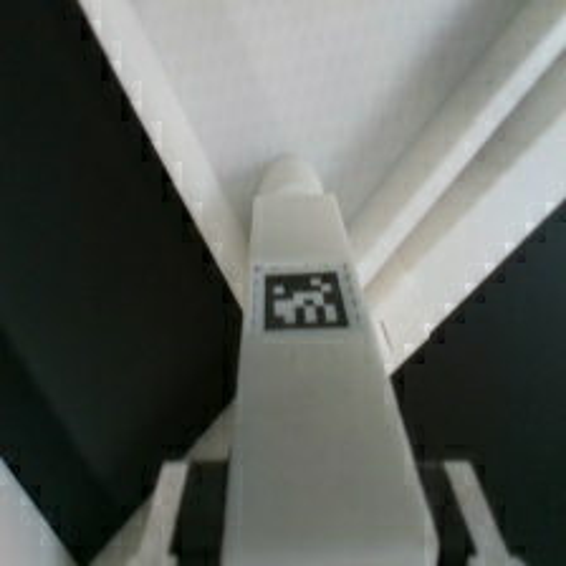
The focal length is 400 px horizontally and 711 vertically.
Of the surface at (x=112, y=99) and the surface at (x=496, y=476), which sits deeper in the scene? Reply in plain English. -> Of the surface at (x=112, y=99) and the surface at (x=496, y=476), the one sitting further away is the surface at (x=496, y=476).
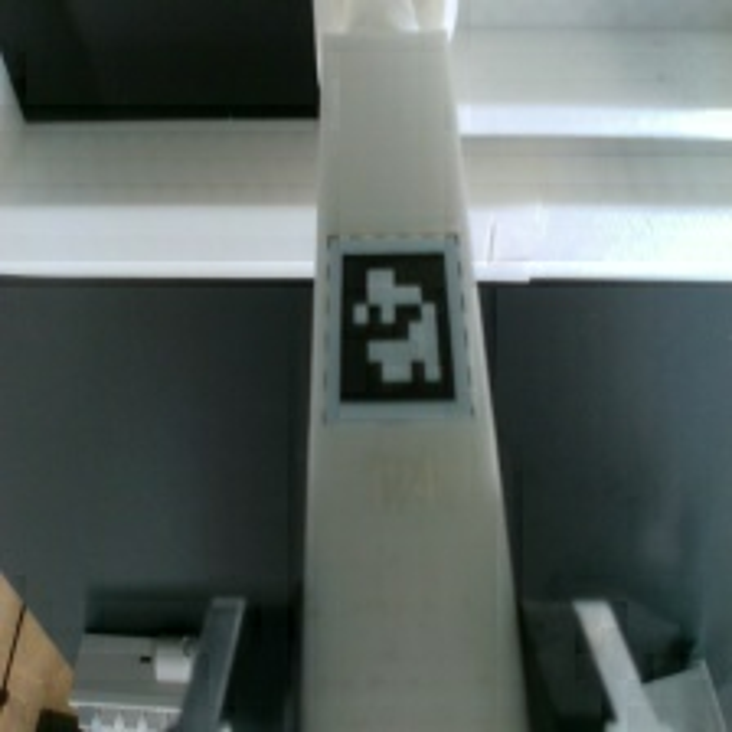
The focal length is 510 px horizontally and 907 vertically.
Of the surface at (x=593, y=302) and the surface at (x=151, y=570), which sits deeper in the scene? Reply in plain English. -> Of the surface at (x=593, y=302) and the surface at (x=151, y=570), the one sitting further away is the surface at (x=151, y=570).
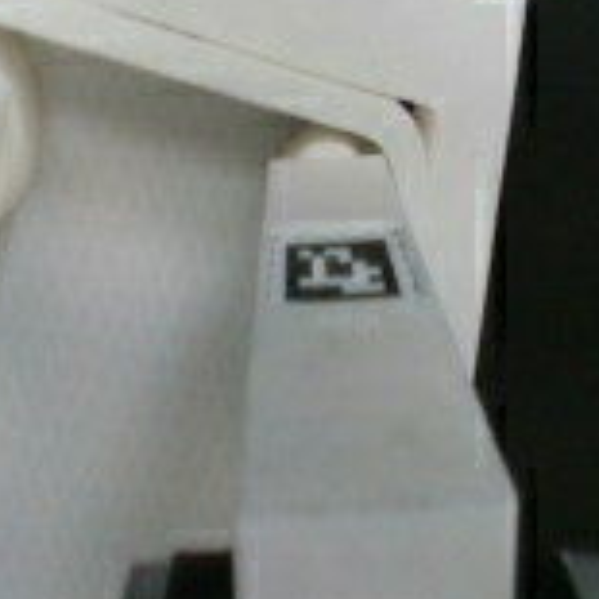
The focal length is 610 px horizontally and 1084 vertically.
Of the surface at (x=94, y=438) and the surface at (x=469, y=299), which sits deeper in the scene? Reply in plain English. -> Of the surface at (x=94, y=438) and the surface at (x=469, y=299), the one sitting further away is the surface at (x=94, y=438).
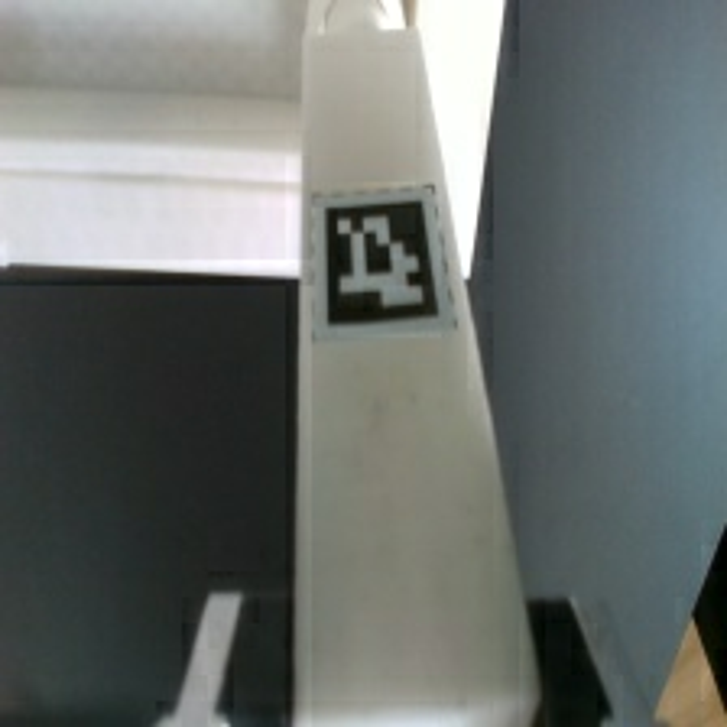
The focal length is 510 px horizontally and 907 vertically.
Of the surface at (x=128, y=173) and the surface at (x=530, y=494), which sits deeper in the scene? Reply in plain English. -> Of the surface at (x=128, y=173) and the surface at (x=530, y=494), the one sitting further away is the surface at (x=530, y=494).
